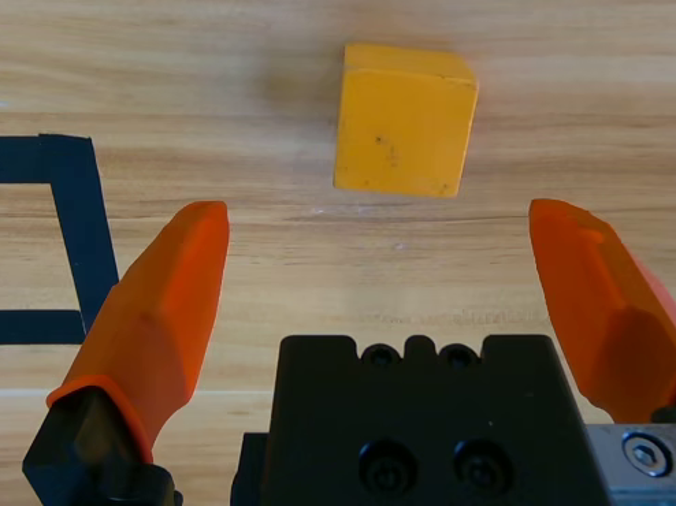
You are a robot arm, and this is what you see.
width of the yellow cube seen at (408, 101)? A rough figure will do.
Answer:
That'd be about 4 cm.
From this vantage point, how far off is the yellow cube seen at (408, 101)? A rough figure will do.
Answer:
I'd estimate 16 cm.
